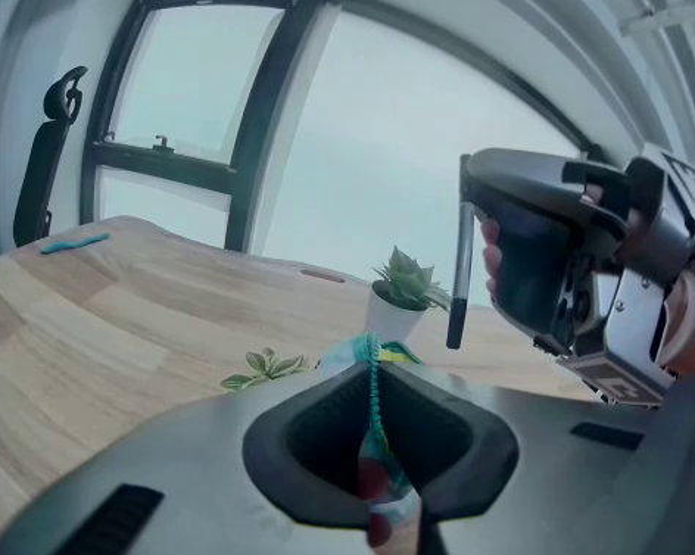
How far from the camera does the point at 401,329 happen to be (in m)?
0.36

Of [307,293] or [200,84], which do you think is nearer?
[307,293]

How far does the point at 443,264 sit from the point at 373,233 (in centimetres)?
39.1

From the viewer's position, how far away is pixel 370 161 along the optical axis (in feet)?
2.71

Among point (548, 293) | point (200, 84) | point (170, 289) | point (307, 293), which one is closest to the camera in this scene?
point (548, 293)

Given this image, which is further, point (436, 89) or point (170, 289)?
point (436, 89)

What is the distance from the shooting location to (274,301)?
43.5cm

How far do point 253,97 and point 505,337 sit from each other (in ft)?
3.75

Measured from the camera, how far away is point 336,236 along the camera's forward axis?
37.34 inches

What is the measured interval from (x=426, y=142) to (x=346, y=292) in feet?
2.40

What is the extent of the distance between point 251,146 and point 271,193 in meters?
0.21

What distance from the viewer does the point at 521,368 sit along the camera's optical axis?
0.41 m

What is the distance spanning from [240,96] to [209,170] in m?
0.32

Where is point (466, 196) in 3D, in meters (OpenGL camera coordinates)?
(0.084, 0.057, -0.139)

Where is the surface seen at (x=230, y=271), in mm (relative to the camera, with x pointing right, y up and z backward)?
(-266, 10, -481)

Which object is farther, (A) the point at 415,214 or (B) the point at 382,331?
(A) the point at 415,214

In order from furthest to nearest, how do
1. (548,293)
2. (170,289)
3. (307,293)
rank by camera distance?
1. (307,293)
2. (170,289)
3. (548,293)

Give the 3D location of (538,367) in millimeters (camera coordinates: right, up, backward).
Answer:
(468, -238, -428)

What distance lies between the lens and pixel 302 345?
34.8 centimetres

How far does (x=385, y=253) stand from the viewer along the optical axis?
98.9 cm

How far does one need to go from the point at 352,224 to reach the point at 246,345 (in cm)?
72.0

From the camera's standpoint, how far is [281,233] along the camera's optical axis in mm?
935

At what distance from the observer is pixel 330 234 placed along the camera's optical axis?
3.098 ft
